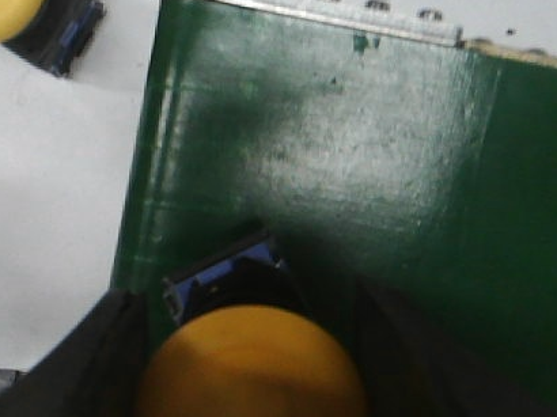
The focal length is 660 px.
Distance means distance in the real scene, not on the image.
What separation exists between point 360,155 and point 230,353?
83 mm

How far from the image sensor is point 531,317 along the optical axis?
0.185 meters

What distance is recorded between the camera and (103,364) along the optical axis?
0.093 meters

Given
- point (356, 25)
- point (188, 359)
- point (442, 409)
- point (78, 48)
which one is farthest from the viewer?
point (78, 48)

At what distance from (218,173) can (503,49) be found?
0.082m

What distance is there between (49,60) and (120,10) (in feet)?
0.131

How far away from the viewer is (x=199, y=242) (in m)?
0.176

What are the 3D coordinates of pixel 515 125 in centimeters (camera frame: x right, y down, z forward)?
(6.3, -2.2, 17.9)

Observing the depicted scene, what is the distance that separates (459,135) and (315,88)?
0.132ft

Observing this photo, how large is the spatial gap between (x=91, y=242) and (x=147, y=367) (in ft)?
0.452

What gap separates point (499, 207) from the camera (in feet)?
0.594

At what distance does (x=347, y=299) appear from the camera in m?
0.181

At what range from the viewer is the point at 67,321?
24.5cm

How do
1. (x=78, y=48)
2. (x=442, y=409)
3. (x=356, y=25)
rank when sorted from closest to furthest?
(x=442, y=409)
(x=356, y=25)
(x=78, y=48)

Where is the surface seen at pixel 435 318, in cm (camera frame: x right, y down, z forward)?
(4.2, 2.9, 18.3)

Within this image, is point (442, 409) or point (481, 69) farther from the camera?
point (481, 69)

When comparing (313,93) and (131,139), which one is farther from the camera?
(131,139)

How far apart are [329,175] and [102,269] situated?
0.108m

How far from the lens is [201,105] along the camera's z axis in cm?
17.3

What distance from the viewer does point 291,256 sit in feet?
0.585

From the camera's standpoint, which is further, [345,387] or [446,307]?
[446,307]

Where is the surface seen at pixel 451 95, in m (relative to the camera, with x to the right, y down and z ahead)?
(0.046, -0.030, 0.177)

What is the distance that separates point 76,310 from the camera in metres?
0.245
